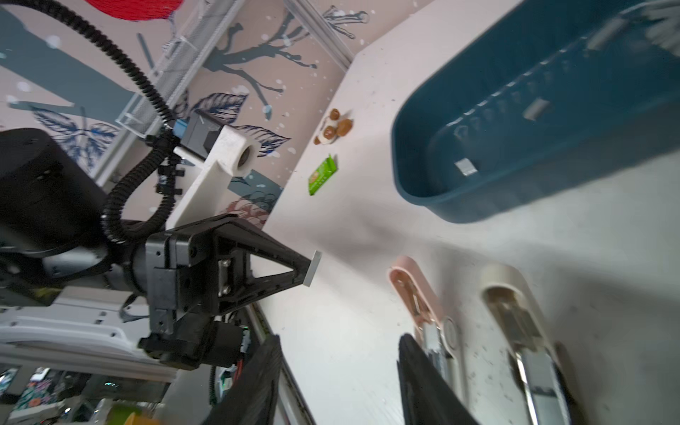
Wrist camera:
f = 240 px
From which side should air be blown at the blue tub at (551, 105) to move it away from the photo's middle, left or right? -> left
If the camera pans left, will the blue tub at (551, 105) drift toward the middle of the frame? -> no
